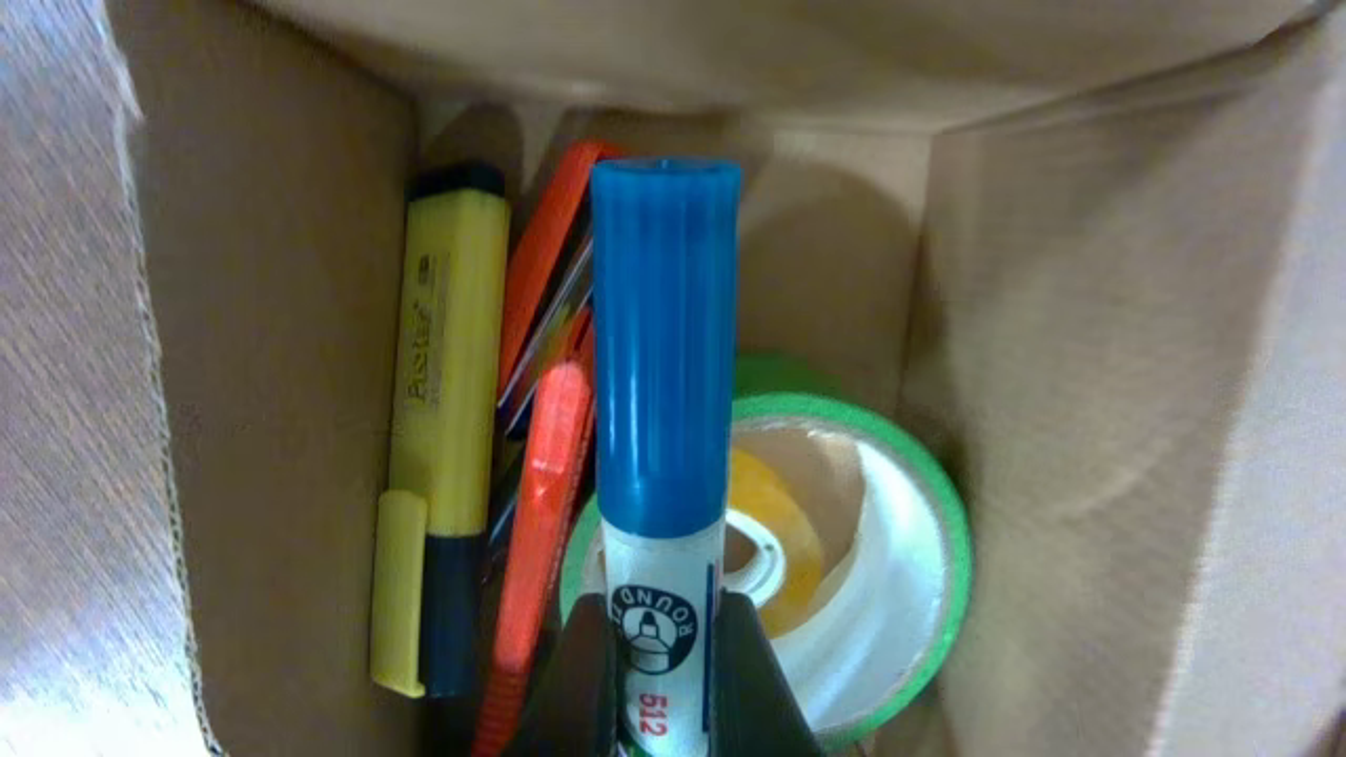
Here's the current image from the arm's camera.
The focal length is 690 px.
<question>After the wrist spins the camera 360 degrees about its viewing axis, where does the box at pixel <1044, 171> appear, left or right?</question>
<answer>Right.</answer>
<question>A curtain is lowered over the photo from its top edge. Which of the yellow highlighter at pixel <432, 503> or the blue pen at pixel <665, 200> gets covered first?</question>
<answer>The blue pen.</answer>
<question>If the photo is flipped horizontally, on which side of the yellow highlighter at pixel <432, 503> would the blue pen at pixel <665, 200> appear: left or right?</question>
<answer>Left.</answer>
